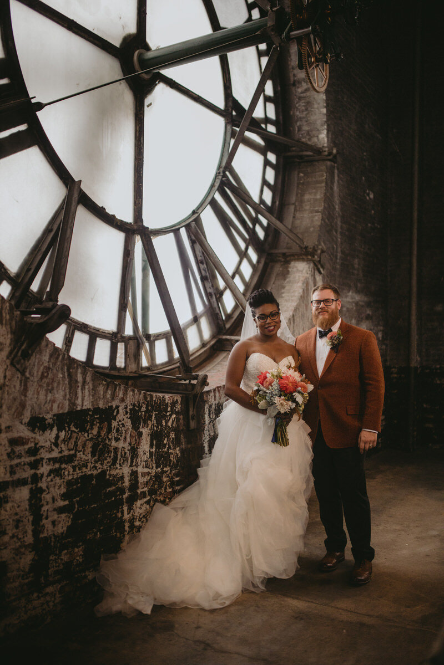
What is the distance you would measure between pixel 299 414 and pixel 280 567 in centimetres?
91

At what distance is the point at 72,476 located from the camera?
9.32 feet

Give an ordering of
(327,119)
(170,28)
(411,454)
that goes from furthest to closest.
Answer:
(411,454) → (327,119) → (170,28)

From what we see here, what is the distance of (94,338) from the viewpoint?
3713mm

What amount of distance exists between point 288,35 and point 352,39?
3636 mm

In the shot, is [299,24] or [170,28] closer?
[299,24]

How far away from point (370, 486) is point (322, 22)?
421 centimetres

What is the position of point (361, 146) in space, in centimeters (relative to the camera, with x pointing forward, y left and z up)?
(678, -178, 239)

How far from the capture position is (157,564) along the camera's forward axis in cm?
301

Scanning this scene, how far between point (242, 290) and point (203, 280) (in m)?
0.74

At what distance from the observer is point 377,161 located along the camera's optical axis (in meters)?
7.28

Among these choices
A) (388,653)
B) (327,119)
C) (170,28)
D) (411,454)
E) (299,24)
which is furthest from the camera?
(411,454)

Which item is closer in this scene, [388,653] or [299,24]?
[388,653]

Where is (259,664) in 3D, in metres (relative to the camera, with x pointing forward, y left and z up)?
(2.36, -0.17, -1.48)

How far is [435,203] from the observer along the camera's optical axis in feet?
23.8

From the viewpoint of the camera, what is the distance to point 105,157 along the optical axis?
12.5ft

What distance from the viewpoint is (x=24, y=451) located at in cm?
258

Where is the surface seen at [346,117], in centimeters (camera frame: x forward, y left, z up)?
(643, -151, 261)

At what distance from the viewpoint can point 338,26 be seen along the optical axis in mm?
6324

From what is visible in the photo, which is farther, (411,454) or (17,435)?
(411,454)

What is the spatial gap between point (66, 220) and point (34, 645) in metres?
2.36

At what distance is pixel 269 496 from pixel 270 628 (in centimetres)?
71

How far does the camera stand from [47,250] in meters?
3.31
